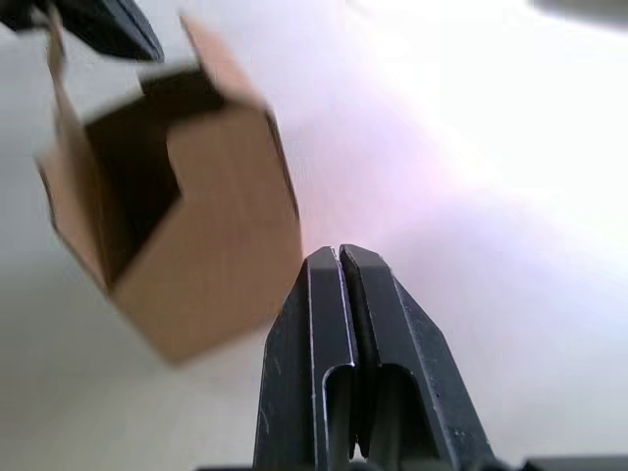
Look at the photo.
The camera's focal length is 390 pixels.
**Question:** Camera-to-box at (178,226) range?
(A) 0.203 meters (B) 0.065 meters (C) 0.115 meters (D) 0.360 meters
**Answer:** C

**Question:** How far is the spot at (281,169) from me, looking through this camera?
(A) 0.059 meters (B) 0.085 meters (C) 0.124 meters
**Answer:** C

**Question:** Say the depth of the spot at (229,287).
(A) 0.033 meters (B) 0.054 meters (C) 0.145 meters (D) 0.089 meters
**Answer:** C

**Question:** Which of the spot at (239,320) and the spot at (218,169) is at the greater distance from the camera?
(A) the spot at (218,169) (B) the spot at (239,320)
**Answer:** B

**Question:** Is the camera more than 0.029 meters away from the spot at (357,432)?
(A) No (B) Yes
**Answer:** B

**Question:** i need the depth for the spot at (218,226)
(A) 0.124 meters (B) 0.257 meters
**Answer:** A

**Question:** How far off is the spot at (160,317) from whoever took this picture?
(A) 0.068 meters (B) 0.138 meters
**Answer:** B

